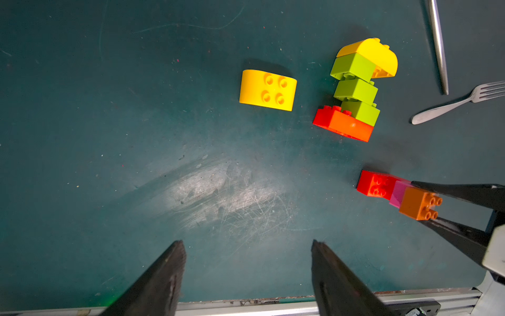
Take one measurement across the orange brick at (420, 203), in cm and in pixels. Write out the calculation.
True span: about 3.4 cm
Edge pixels: (416, 219), (425, 190)
Apparent span = sqrt((425 - 416)^2 + (219 - 190)^2) = 30 px
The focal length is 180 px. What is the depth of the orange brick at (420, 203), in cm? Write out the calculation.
Distance = focal length * true span / apparent span = 180 * 3.4 / 30 = 20.4 cm
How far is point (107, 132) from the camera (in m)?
0.170
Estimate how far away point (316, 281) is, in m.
0.095
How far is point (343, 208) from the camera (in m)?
0.281
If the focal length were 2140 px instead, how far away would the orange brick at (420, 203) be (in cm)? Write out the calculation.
Distance = focal length * true span / apparent span = 2140 * 3.4 / 30 = 242.5 cm
